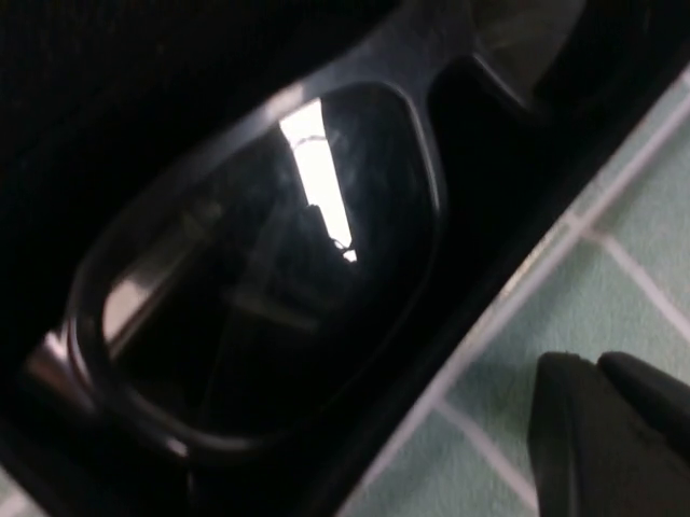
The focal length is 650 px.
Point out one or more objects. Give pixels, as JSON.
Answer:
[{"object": "case wall", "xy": [491, 270]}]

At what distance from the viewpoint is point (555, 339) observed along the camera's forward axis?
13.1 cm

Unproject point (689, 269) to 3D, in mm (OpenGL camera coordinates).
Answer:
(73, 1, -139)

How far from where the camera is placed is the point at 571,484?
70mm

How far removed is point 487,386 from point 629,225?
0.048m

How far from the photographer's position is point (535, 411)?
11.4cm

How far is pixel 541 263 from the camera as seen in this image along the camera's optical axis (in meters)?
0.134

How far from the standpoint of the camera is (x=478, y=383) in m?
0.126

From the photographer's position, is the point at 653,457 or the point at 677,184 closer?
the point at 653,457

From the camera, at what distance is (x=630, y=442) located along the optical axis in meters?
0.080

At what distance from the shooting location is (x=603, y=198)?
0.140 metres

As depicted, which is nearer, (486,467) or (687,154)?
(486,467)

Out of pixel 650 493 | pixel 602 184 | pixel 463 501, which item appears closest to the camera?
pixel 650 493

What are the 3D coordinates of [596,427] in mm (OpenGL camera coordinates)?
(33, -20, -84)

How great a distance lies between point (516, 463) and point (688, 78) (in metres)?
0.097

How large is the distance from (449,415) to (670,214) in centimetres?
6.6

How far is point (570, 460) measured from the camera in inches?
2.97

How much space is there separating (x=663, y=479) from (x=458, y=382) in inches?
2.19
